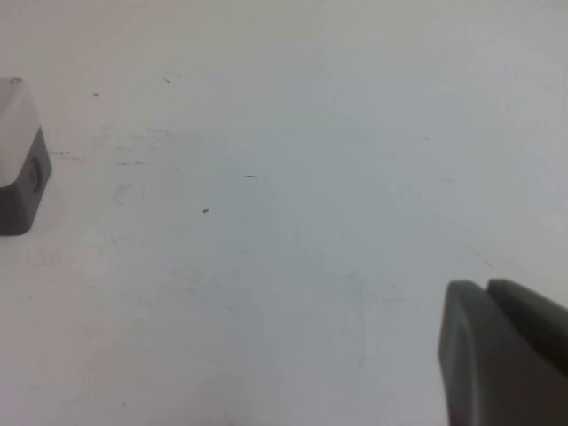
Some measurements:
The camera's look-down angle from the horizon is 40 deg.
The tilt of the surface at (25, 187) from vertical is 3 deg.
